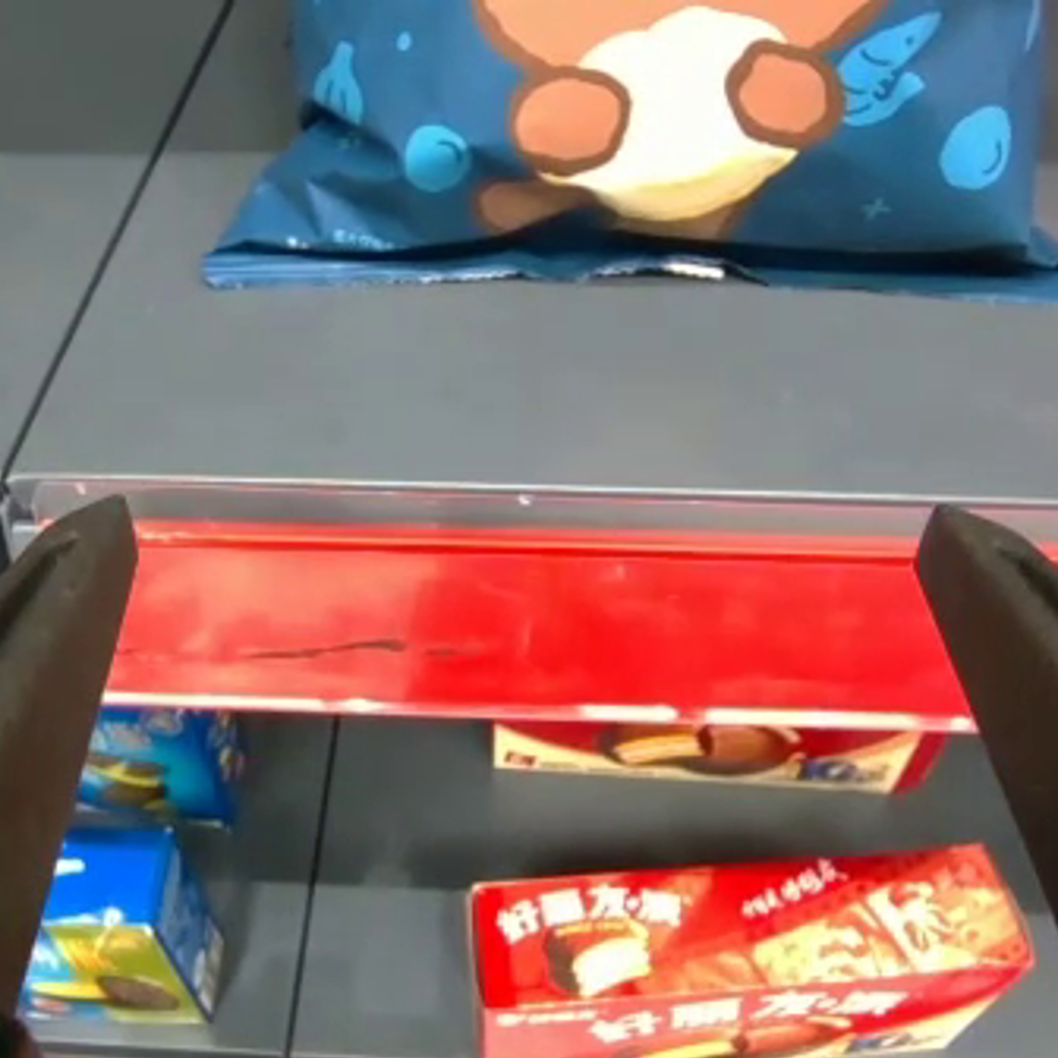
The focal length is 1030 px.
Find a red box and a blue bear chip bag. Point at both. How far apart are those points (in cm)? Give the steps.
Red box: at (820, 958), depth ≈ 45.3 cm
Blue bear chip bag: at (552, 140), depth ≈ 22.1 cm
Difference in the image plane ≈ 30.0 cm
Depth difference = 45.3 - 22.1 = 23.2 cm
Distance = √(difference in the image plane² + depth difference²) = √(30.0² + 23.2²) = 37.9 cm
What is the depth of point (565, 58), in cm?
21.3
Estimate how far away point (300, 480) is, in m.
0.212
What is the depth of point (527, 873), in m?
0.580
